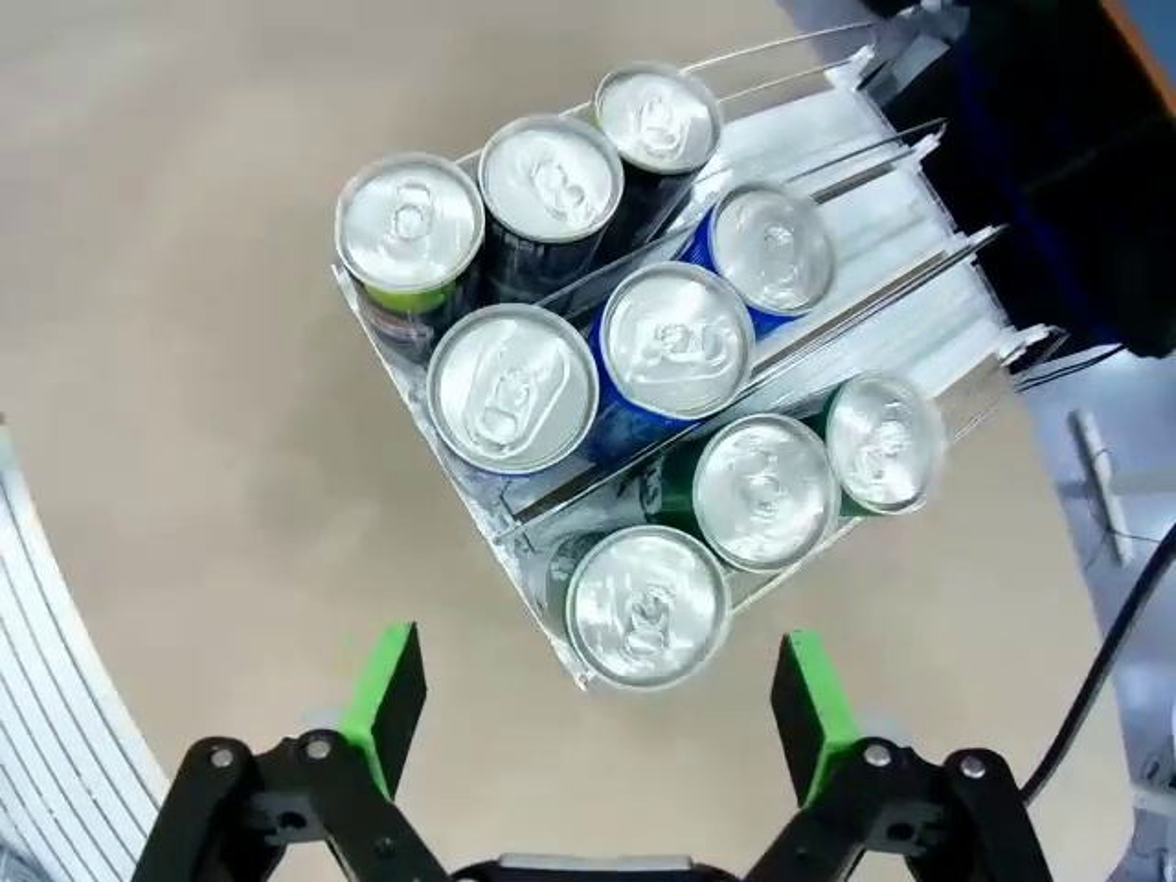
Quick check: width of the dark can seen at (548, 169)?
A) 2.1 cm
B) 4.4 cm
B
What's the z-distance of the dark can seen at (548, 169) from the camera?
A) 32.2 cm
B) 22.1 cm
B
